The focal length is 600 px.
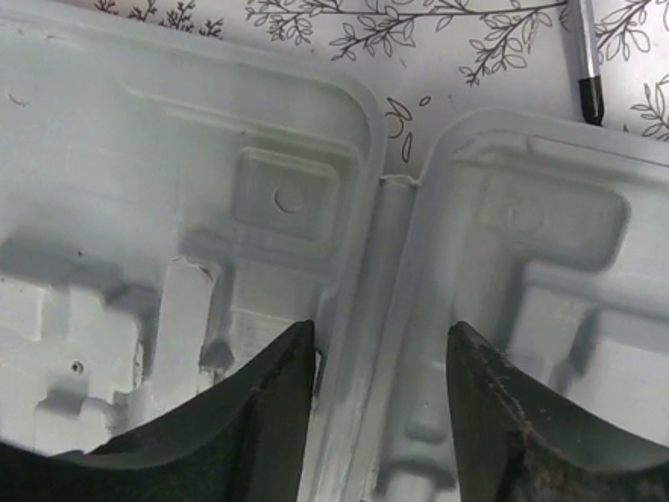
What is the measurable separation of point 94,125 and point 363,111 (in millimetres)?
69

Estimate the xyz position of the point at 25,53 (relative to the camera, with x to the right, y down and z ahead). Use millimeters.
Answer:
(-76, -49, 154)

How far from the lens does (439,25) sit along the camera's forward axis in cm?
13.7

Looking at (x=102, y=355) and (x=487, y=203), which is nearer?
(x=487, y=203)

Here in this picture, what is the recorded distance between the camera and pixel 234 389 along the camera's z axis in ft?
0.328

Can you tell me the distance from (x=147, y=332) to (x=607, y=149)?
121mm

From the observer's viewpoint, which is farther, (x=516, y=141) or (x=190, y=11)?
(x=190, y=11)

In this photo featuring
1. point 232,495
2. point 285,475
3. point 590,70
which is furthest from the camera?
point 590,70

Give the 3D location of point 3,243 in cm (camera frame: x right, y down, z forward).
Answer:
(-9.0, -0.2, 16.9)

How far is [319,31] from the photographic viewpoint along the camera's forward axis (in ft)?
0.468

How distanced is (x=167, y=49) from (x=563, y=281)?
0.350ft

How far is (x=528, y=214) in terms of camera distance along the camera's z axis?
13.2cm

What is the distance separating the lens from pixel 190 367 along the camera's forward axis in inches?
6.26

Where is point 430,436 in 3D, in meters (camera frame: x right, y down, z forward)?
(0.025, 0.048, 0.151)

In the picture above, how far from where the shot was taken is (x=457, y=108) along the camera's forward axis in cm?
14.0

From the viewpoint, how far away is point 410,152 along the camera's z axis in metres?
0.145

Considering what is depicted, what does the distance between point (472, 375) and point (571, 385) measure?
0.044m

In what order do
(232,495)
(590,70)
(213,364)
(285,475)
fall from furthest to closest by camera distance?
(213,364), (590,70), (285,475), (232,495)

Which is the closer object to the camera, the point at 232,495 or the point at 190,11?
the point at 232,495

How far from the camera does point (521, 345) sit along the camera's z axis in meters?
0.138

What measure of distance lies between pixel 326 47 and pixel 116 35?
0.049 meters

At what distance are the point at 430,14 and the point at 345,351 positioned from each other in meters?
0.083

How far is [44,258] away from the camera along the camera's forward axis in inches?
6.50
